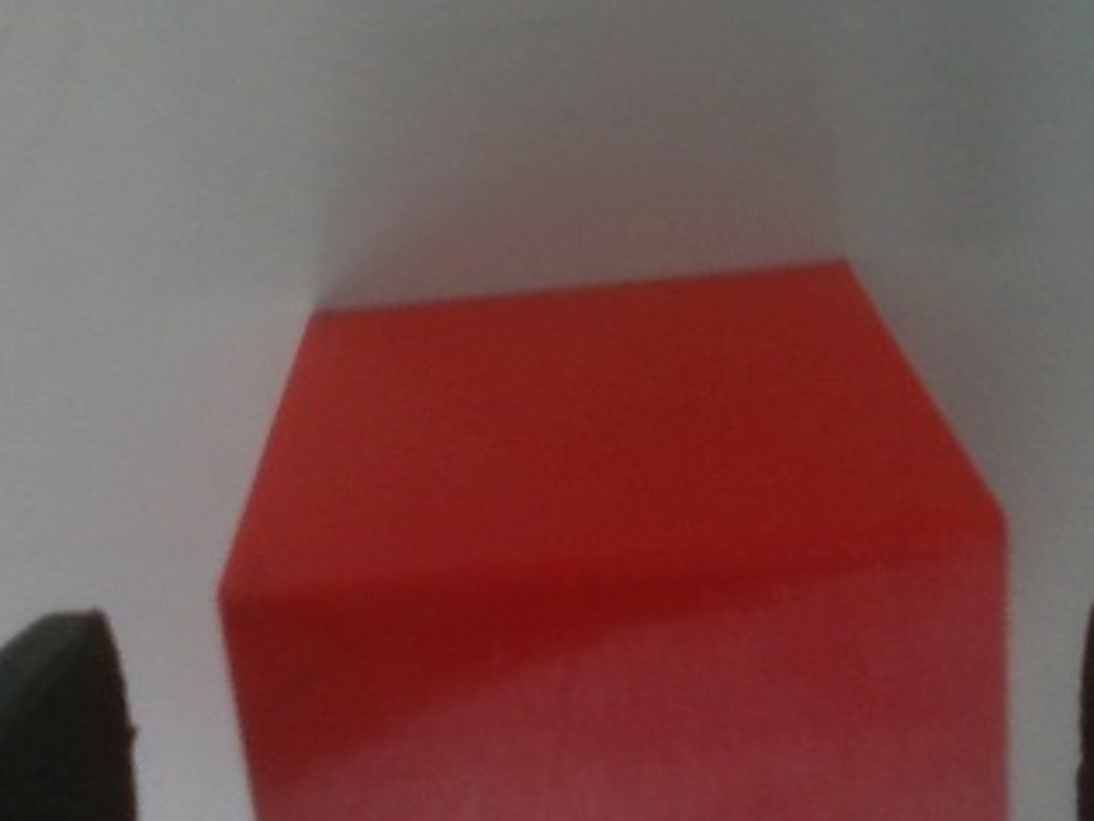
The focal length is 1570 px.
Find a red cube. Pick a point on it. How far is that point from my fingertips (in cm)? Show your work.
Where the fingertips would meet: pixel (619, 728), depth ≈ 11.9 cm
Red cube: pixel (621, 601), depth ≈ 9.5 cm
Ahead = object depth - fingertip depth = 9.5 - 11.9 = -2.4 cm
Right of the fingertips ≈ -0.1 cm
Down from the fingertips ≈ -1.4 cm
Straight-line distance = sqrt(ahead^2 + right^2 + down^2) = sqrt((-2.4)^2 + (-0.1)^2 + (-1.4)^2) = 2.8 cm
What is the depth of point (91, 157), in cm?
13.2
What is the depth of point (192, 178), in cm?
13.3
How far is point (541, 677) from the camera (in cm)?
9.6
